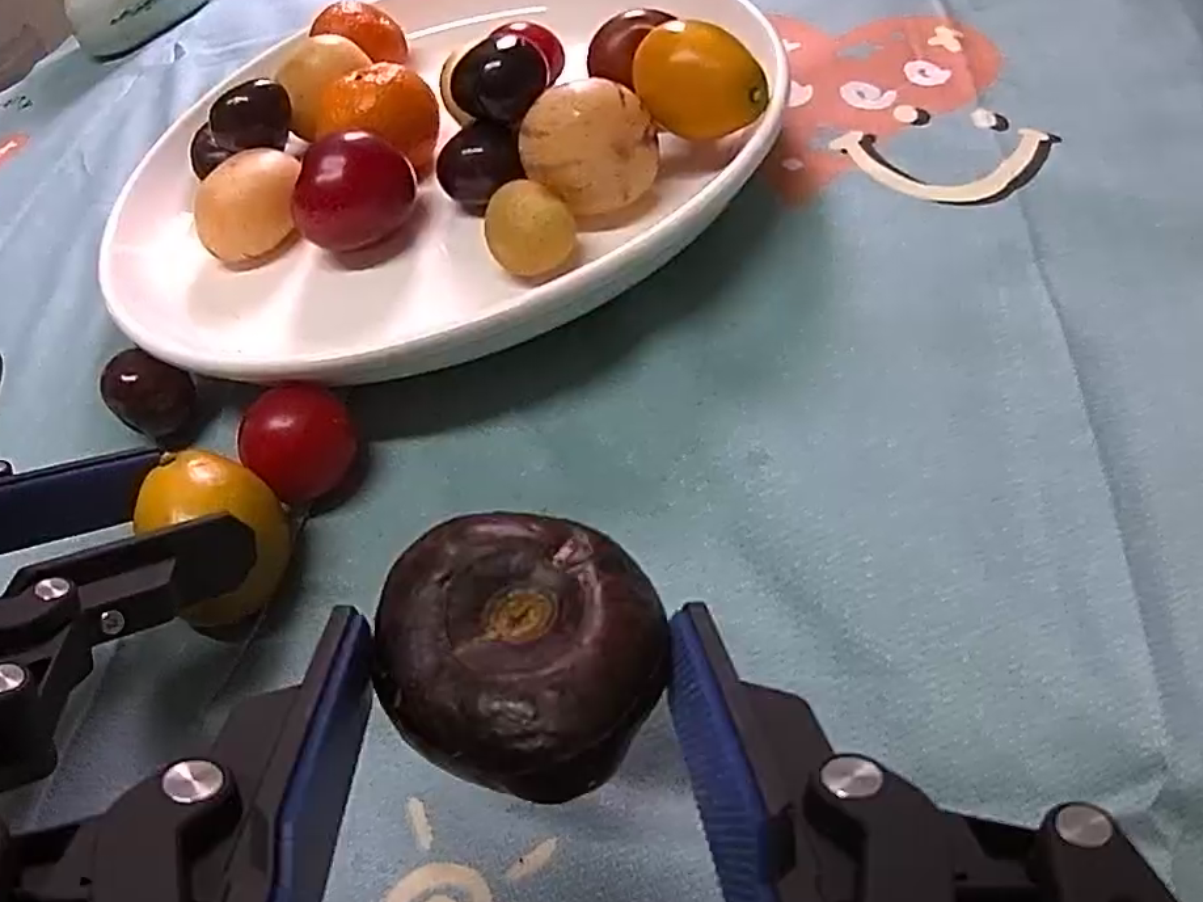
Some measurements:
**Question:** the move from the white plate at (328,308) to the dark purple fruit at (518,628) in camera left/right, up/down, forward/back? Use centimetres. A rough figure will do. Use signs: + is right and up and forward.
**Answer:** [6, -7, -14]

**Question:** Considering only width, is the dark purple fruit at (518,628) too wide to pass between fingers opened to 10 cm?
**Answer:** nope

